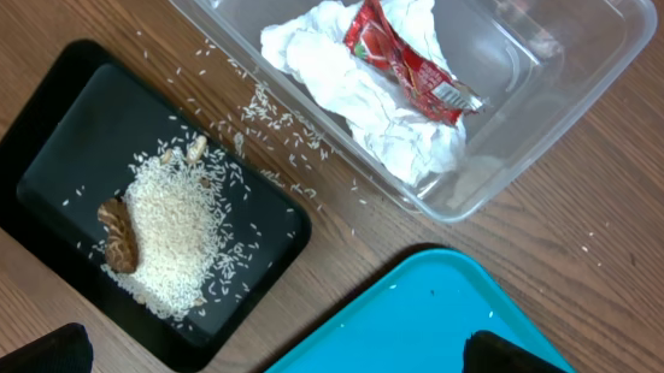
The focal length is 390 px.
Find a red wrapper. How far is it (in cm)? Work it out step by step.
Pixel: (440, 96)
Endpoints: (356, 17), (458, 117)
Apparent span = √((458 − 356)² + (117 − 17)²) = 143 px
Real span ≈ 11.6 cm
Depth = focal length × real span / apparent span = 390 × 11.6 / 143 = 31.6 cm
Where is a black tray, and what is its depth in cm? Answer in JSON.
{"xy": [94, 120], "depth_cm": 37.5}
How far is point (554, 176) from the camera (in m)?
0.344
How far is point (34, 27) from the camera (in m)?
0.378
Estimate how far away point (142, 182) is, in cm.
37.3
